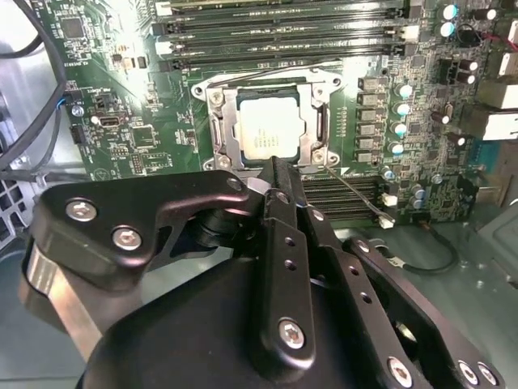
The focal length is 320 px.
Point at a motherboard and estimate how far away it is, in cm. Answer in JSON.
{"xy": [358, 89], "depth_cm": 22.2}
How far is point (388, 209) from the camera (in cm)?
24.7
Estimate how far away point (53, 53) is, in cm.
20.5
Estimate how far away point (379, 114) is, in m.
0.23
